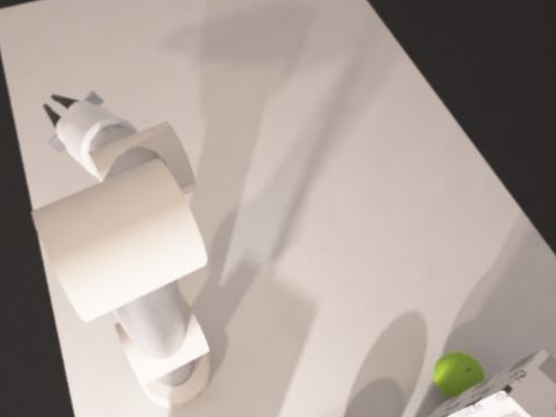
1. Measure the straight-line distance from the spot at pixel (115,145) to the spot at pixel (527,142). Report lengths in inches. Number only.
79.3
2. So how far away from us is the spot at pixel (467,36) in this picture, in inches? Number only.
96.0
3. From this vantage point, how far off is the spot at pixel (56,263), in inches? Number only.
10.7
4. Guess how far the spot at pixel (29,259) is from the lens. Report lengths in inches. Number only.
67.8
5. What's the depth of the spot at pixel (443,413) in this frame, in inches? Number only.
23.1
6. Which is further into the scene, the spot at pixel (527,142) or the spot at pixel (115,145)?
spot at pixel (527,142)
